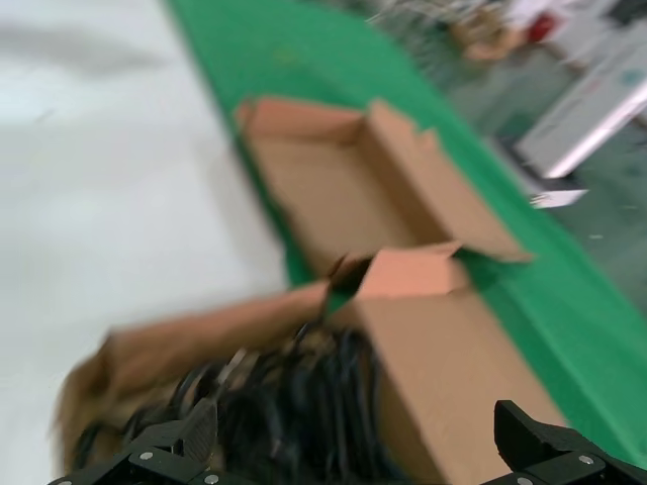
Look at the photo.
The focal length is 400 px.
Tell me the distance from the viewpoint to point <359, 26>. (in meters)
0.986m
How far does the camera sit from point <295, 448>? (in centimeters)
26.8cm
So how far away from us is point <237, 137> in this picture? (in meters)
0.503m
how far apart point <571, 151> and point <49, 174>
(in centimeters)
249.2cm
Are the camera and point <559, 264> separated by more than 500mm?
Yes
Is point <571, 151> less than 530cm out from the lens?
Yes
